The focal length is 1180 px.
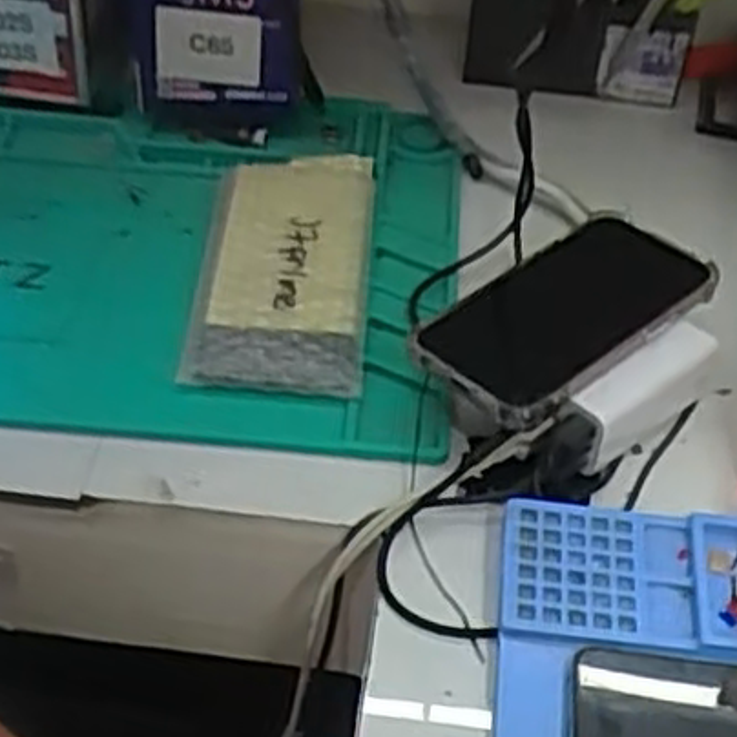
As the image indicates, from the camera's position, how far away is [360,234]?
659mm

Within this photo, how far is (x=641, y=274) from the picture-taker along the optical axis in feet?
1.934

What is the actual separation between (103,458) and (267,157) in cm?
25.6

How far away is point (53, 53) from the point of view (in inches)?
28.98

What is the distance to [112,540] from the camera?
0.547 metres

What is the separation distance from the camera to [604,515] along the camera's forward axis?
515 millimetres

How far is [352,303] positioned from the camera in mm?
614

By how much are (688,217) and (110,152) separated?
0.368 meters

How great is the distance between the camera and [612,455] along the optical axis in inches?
22.07

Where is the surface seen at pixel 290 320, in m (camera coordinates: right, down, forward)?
(-0.038, -0.022, 0.601)

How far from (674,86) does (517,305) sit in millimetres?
306

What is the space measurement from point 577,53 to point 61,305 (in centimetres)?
38.3

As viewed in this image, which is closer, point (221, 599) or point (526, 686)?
point (526, 686)

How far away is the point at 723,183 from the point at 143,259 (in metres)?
0.383

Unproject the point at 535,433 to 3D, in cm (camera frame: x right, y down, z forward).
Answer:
(7.7, 3.1, 54.8)

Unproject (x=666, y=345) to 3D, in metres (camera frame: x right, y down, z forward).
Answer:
(0.142, -0.009, 0.570)

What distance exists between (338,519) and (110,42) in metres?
0.360

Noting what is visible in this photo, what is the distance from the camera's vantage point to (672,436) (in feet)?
1.904

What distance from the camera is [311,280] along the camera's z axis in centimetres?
62.0
